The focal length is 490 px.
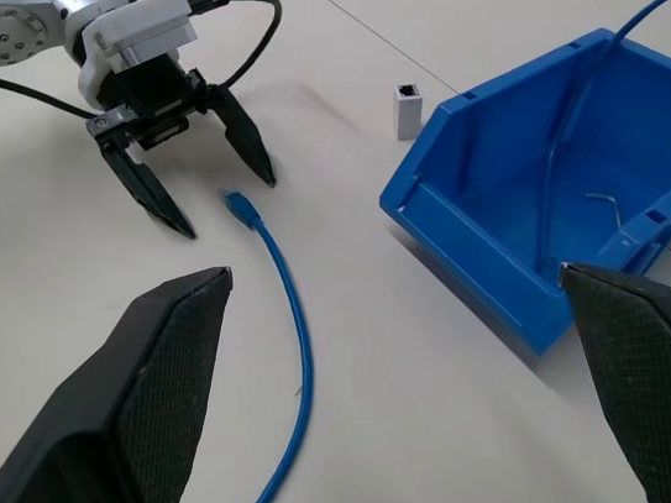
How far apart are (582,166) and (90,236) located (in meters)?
0.321

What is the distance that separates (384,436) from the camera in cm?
22.9

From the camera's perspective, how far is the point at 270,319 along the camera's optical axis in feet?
0.882

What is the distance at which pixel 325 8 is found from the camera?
0.488 metres

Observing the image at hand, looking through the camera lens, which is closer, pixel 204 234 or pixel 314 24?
pixel 204 234

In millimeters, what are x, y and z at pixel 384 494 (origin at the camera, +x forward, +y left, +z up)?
(214, -22, -106)

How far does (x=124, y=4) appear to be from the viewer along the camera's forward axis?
0.976 feet

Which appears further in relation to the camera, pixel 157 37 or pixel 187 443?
pixel 157 37

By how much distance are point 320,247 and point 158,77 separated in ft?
0.466

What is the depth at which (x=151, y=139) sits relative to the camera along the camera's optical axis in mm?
315

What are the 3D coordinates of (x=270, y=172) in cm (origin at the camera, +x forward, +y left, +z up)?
(32.6, 4.3, 5.3)

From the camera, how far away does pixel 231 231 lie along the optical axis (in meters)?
0.308

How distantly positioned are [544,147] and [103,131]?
28.0 cm

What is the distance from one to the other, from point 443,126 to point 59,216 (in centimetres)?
25.3

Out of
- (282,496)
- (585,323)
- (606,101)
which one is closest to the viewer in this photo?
(585,323)

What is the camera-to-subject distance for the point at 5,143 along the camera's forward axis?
14.53 inches

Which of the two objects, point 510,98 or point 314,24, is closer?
point 510,98

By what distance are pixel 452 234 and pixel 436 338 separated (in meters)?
0.056

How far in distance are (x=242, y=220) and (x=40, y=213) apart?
140mm

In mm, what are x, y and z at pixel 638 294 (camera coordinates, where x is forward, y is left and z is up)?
(77, -49, -7)

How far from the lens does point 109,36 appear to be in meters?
0.242

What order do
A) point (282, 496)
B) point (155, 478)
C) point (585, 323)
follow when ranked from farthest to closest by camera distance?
point (282, 496)
point (585, 323)
point (155, 478)

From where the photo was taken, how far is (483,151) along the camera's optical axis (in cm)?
27.8
